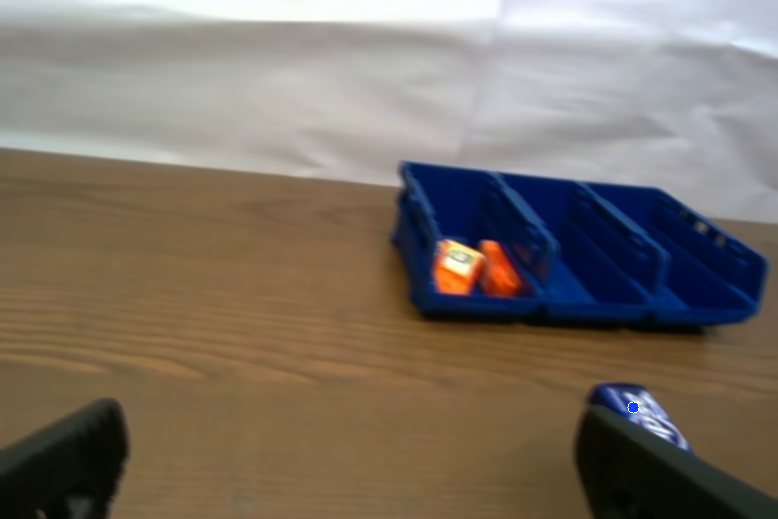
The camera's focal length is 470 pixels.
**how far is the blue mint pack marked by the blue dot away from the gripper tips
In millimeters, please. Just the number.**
289

